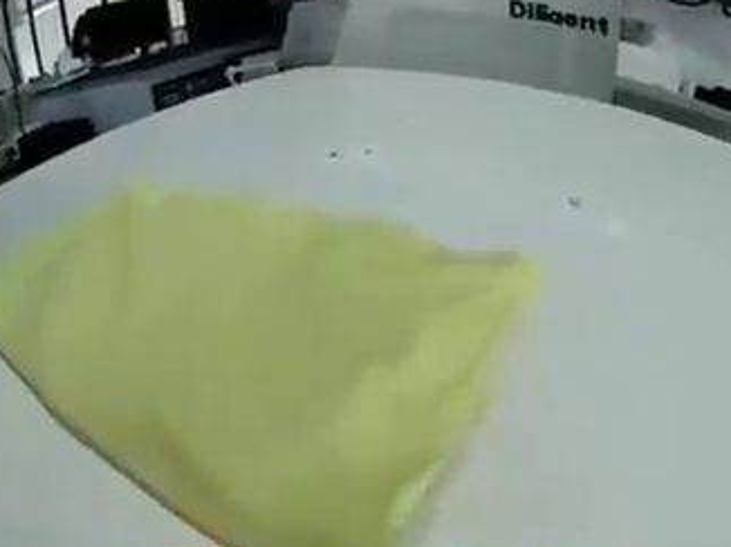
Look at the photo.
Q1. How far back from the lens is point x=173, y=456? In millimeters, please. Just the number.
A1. 163

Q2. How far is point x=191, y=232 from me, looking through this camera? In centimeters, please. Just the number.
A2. 31.7

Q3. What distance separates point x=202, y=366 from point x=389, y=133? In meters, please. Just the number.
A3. 0.396

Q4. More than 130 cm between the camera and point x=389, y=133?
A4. no

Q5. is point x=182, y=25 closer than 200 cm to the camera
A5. no

